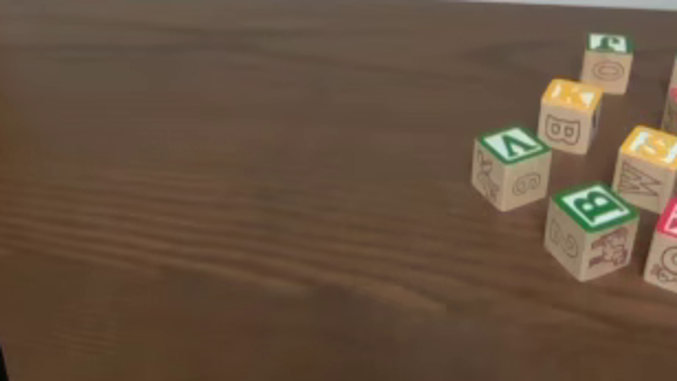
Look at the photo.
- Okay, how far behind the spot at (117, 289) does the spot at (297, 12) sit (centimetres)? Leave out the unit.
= 25.2
